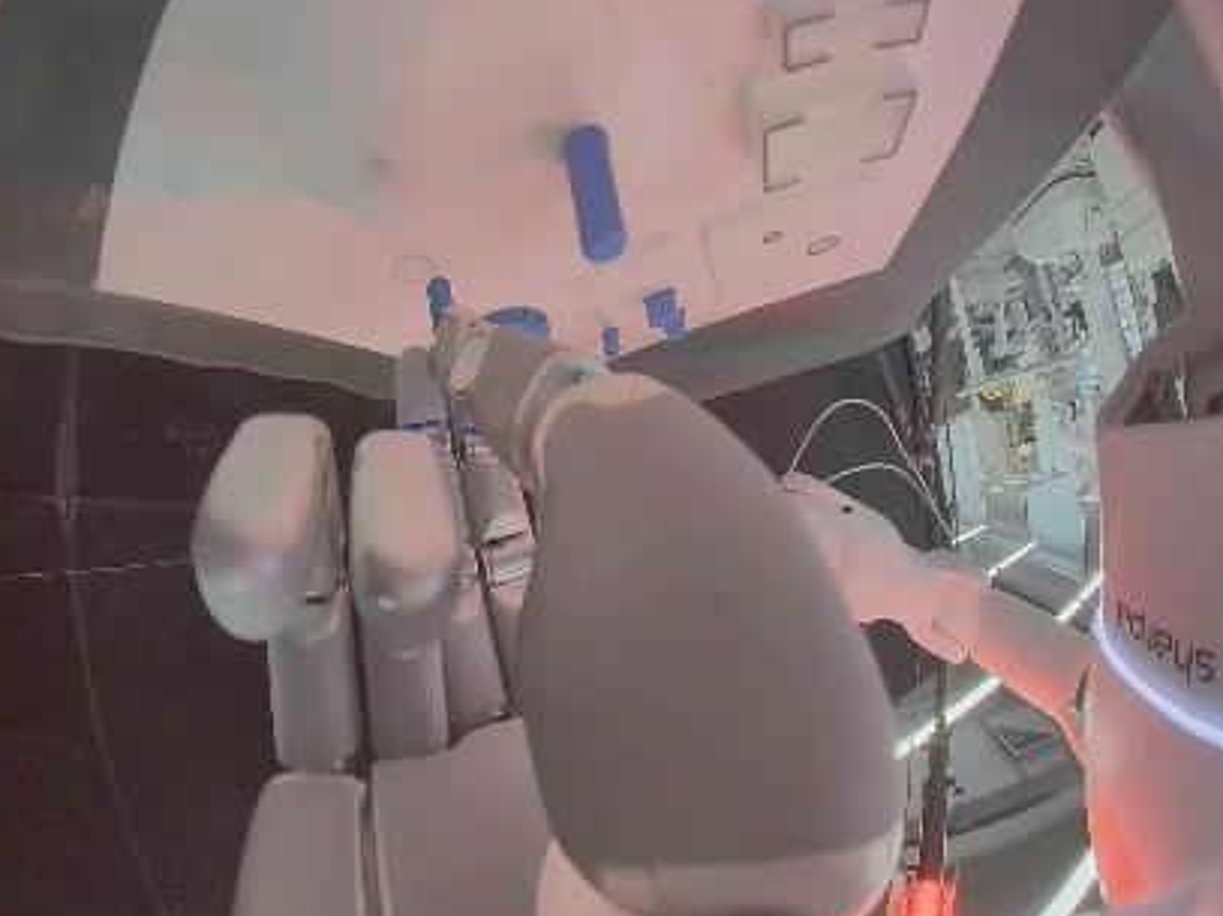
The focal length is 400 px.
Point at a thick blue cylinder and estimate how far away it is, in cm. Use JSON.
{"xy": [587, 154], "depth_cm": 12.8}
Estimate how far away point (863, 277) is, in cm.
31.7
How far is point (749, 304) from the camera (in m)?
0.34
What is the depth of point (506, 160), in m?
0.14
